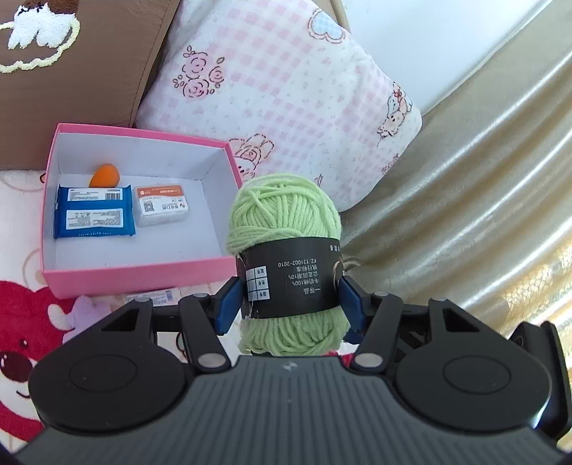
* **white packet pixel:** column 161, row 204
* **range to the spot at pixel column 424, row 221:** 78.5 cm.
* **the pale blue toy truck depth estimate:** Pale blue toy truck not found.
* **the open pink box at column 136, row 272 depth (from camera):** 24.6 cm.
